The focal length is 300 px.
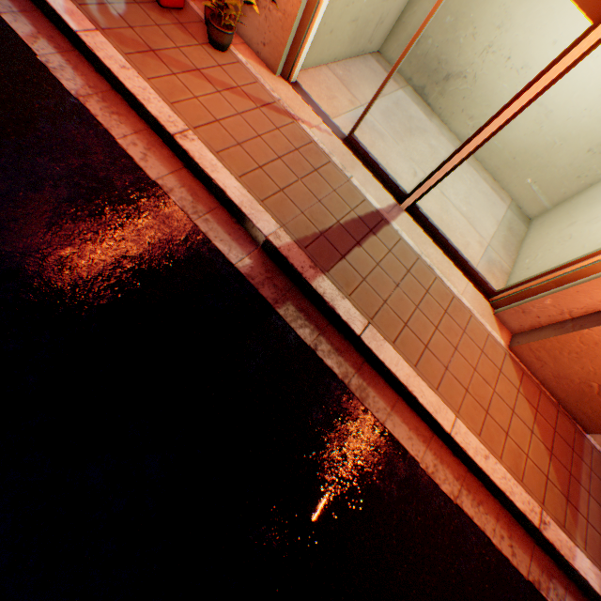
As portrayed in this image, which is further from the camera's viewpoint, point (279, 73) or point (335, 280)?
point (279, 73)

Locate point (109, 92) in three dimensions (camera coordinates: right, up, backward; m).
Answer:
(-1.98, 2.15, -3.11)

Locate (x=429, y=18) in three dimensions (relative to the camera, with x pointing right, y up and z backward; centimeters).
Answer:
(127, 279, -297)

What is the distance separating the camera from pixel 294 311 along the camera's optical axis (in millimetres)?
3082

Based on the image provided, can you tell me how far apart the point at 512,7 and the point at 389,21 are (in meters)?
1.83

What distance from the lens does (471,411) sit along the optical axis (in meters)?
3.34

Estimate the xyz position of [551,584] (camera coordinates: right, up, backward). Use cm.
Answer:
(266, -301, -318)

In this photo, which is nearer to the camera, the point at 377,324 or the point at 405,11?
the point at 377,324

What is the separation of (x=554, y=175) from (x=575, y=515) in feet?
17.1

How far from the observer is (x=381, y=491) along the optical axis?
278 centimetres

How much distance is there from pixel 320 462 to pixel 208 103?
3904 millimetres

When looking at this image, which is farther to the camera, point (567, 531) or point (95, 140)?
point (567, 531)

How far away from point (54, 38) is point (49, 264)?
257cm

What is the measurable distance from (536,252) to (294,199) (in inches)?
157

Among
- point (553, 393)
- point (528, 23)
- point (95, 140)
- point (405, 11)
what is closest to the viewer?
point (95, 140)

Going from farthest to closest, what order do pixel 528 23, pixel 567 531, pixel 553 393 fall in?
1. pixel 528 23
2. pixel 553 393
3. pixel 567 531

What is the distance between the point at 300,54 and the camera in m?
3.89

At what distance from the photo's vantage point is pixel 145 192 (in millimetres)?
2883

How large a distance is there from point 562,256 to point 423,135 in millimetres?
2987

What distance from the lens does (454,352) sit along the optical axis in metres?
3.59

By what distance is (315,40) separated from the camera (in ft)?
13.5

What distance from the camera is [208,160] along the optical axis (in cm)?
308

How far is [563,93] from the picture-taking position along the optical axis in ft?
15.4
